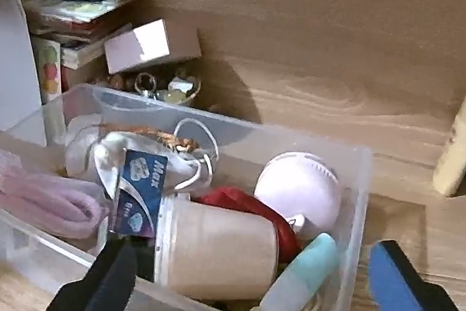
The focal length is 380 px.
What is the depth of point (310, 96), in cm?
39.3
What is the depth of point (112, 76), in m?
0.357
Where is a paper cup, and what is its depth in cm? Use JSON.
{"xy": [223, 248], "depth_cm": 20.7}
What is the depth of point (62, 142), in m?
0.306
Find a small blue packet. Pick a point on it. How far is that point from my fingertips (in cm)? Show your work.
Where the fingertips would meet: at (253, 255), depth ≈ 12.9 cm
Small blue packet: at (137, 200), depth ≈ 20.6 cm
Forward = object depth - fingertip depth = 20.6 - 12.9 = 7.7 cm
Right of the fingertips ≈ -6.4 cm
Down from the fingertips ≈ -0.8 cm
Total distance = √(forward² + right² + down²) = √(7.7² + (-6.4)² + (-0.8)²) = 10.0 cm
